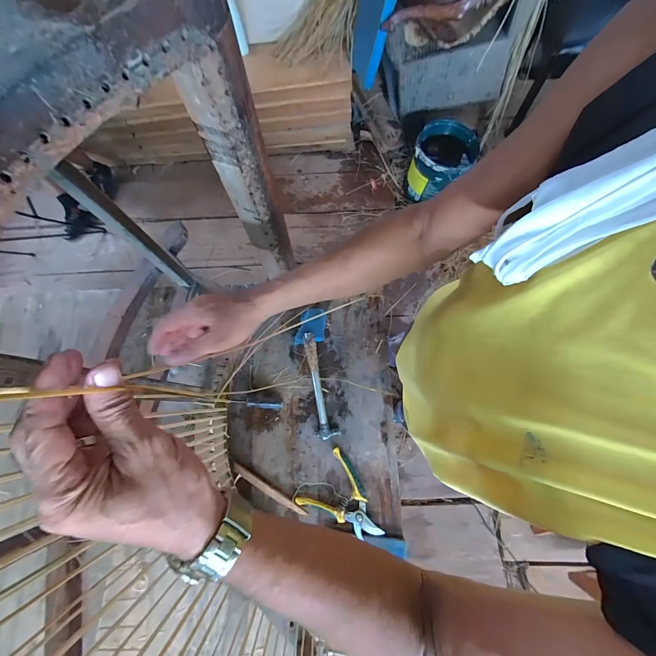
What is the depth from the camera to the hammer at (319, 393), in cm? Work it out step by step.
Edge pixels: (304, 336), (330, 438)
True size parallel to the image plane ≈ 23.5 cm
Size in pixels = √((330 - 304)² + (438 - 336)²) = 105 px
Focal length ≈ 300 px
Depth = focal length × true size / size in pixels = 300 × 23.5 / 105 = 67.1 cm
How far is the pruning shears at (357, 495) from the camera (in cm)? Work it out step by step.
Edge pixels: (334, 446), (384, 535)
True size parallel to the image plane ≈ 21.3 cm
Size in pixels = √((384 - 334)² + (535 - 446)²) = 102 px
Depth = focal length × true size / size in pixels = 300 × 21.3 / 102 = 62.6 cm
